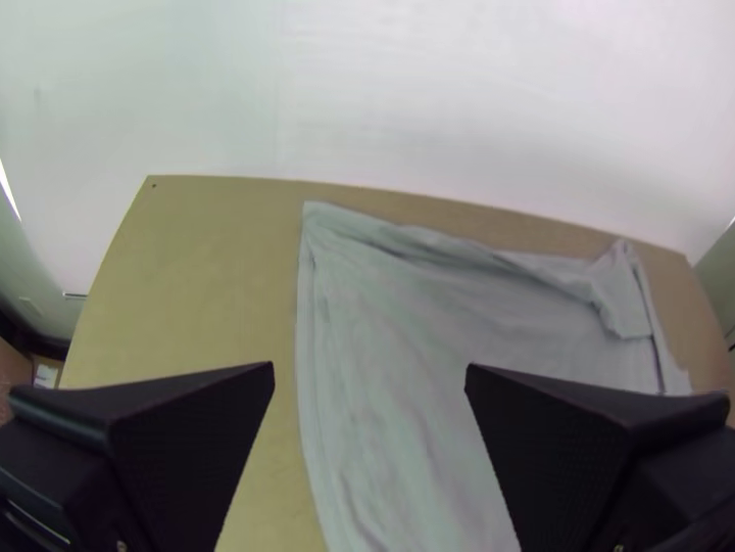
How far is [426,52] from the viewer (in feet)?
1.235

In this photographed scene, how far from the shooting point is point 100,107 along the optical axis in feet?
1.208

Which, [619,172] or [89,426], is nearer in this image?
[89,426]

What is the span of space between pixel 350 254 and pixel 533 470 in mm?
382

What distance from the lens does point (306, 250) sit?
0.427 meters

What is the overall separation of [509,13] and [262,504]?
0.595 metres

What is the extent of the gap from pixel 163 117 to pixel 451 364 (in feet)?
1.650

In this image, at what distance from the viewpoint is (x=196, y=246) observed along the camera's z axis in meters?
0.402

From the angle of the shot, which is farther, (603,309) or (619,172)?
(619,172)

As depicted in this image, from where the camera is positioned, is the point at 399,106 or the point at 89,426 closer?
the point at 89,426

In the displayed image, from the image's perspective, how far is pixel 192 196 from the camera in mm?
451

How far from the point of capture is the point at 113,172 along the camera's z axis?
0.458 m

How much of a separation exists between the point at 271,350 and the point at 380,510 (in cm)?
19.0

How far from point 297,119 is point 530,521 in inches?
19.13

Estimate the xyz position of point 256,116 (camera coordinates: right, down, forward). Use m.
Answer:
(-0.151, -0.218, 0.430)

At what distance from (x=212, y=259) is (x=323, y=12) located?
12.79 inches

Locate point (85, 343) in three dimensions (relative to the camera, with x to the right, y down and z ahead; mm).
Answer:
(-316, 75, 295)

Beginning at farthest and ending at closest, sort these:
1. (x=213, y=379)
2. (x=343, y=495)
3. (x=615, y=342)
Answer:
(x=615, y=342), (x=343, y=495), (x=213, y=379)

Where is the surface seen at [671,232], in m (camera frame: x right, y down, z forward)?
(0.772, -0.114, 0.646)

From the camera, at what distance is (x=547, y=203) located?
58.0 centimetres

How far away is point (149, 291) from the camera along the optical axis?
35.3 centimetres

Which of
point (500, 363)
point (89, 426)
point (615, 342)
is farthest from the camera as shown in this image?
point (615, 342)

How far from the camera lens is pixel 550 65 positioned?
37.8cm
